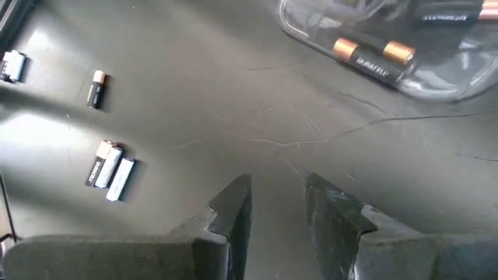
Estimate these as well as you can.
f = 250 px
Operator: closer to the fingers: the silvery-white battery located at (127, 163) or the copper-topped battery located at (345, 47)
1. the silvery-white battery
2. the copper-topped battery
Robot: 2
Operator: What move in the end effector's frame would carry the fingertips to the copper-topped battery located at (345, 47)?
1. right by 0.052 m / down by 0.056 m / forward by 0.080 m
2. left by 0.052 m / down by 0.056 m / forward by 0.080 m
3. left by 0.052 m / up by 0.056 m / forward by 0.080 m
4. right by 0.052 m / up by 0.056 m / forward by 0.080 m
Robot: 4
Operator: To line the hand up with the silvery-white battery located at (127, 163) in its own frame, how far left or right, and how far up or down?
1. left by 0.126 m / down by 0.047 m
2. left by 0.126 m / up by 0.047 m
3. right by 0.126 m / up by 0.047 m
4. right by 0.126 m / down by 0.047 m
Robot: 1
